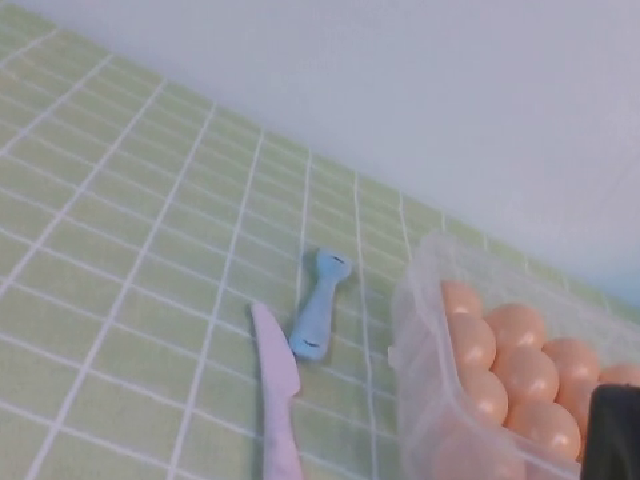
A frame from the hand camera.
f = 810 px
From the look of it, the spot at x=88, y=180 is 531 millimeters from the camera.
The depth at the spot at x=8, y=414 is 324 millimeters.
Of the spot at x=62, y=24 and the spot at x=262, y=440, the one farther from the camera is the spot at x=62, y=24.
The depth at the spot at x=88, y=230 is 475 millimeters.
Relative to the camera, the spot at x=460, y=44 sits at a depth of 756 millimeters.
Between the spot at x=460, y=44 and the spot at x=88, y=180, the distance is 385 millimeters.
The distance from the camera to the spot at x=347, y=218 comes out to 690 millimeters.
